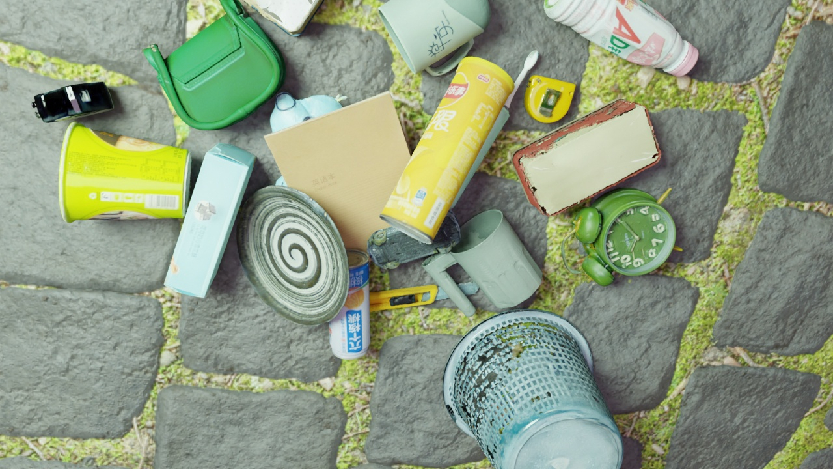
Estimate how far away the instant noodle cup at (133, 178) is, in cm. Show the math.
Opposite edges: (58, 172), (190, 172)
True span across the line of sight ≈ 14.9 cm
Span in the image = 190 - 58 = 132 px
Focal length ≈ 600 px
Depth = focal length * true span / span in the image = 600 * 14.9 / 132 = 67.7 cm
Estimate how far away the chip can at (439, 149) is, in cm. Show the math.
Opposite edges: (494, 63), (404, 233)
True span across the line of sight ≈ 22.4 cm
Span in the image = sqrt((494 - 404)^2 + (233 - 63)^2) = 192 px
Depth = focal length * true span / span in the image = 600 * 22.4 / 192 = 70.0 cm
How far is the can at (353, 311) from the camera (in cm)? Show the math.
Opposite edges: (349, 249), (348, 359)
True span across the line of sight ≈ 14.0 cm
Span in the image = sqrt((349 - 348)^2 + (359 - 249)^2) = 110 px
Depth = focal length * true span / span in the image = 600 * 14.0 / 110 = 76.4 cm
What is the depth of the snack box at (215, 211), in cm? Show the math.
Opposite edges: (233, 145), (183, 294)
True span across the line of sight ≈ 18.8 cm
Span in the image = sqrt((233 - 183)^2 + (294 - 145)^2) = 157 px
Depth = focal length * true span / span in the image = 600 * 18.8 / 157 = 71.8 cm
